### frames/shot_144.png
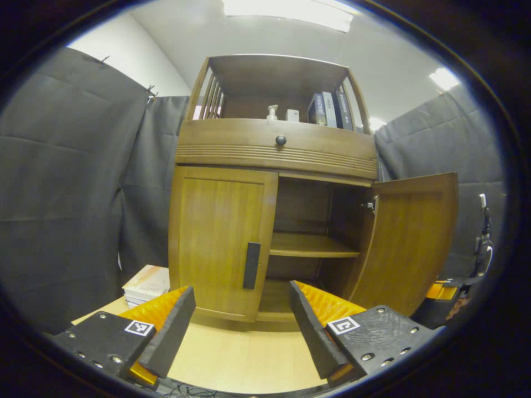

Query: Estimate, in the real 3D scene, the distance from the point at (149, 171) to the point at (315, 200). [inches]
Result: 32.5 inches.
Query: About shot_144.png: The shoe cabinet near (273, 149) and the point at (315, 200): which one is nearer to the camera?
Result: The shoe cabinet near (273, 149).
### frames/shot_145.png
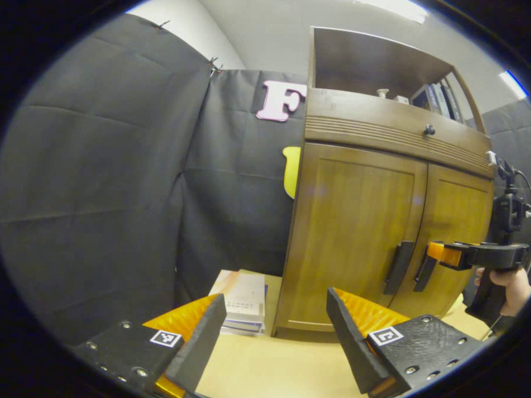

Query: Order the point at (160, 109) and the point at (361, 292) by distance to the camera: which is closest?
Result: The point at (361, 292).
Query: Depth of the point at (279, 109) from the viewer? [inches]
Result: 32.2 inches.
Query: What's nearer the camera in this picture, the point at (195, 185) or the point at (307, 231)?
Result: The point at (307, 231).
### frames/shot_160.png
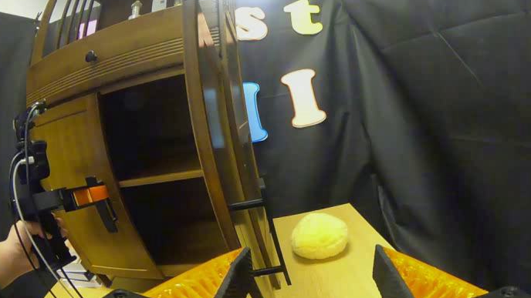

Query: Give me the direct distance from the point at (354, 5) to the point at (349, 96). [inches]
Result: 22.2 inches.
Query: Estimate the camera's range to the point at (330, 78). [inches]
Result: 45.6 inches.
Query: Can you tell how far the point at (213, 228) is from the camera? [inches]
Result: 32.1 inches.
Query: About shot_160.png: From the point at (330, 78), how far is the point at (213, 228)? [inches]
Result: 36.7 inches.
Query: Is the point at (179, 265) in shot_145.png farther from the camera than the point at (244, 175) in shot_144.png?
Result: Yes.
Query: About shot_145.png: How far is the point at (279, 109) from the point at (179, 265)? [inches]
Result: 39.7 inches.
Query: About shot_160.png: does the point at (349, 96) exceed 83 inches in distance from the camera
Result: No.
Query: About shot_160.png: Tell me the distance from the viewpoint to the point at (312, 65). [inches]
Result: 45.5 inches.
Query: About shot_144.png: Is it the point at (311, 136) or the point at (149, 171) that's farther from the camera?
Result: The point at (149, 171).
